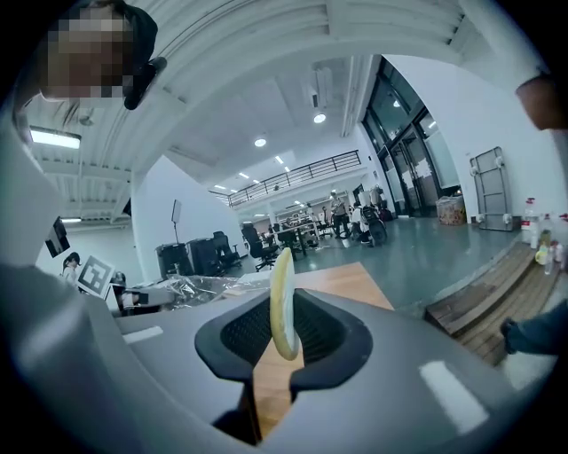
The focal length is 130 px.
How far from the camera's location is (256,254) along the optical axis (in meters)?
2.771

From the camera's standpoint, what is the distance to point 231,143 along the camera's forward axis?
548.8cm

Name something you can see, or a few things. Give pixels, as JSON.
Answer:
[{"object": "slipper", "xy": [284, 301]}]

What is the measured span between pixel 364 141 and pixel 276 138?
3.959 m

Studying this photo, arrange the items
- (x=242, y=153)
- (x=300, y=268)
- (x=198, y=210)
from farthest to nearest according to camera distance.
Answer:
(x=242, y=153)
(x=198, y=210)
(x=300, y=268)

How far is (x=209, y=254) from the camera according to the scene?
9.083 ft

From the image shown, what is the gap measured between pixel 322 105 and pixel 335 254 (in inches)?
212.57

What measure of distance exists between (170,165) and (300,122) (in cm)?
521.7

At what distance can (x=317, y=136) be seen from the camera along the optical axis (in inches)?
227.44

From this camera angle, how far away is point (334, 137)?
228.97 inches

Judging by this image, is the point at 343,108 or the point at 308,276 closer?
the point at 308,276

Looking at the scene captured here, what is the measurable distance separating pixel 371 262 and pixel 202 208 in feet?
13.852

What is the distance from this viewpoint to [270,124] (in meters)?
4.943

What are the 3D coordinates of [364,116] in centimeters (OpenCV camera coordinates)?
(307.0, -427.6, 398.6)

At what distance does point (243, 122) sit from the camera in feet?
14.995

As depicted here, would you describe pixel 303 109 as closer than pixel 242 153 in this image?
Yes

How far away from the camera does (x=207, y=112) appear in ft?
11.921

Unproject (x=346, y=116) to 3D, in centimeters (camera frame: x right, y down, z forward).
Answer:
(239.2, -431.7, 421.8)
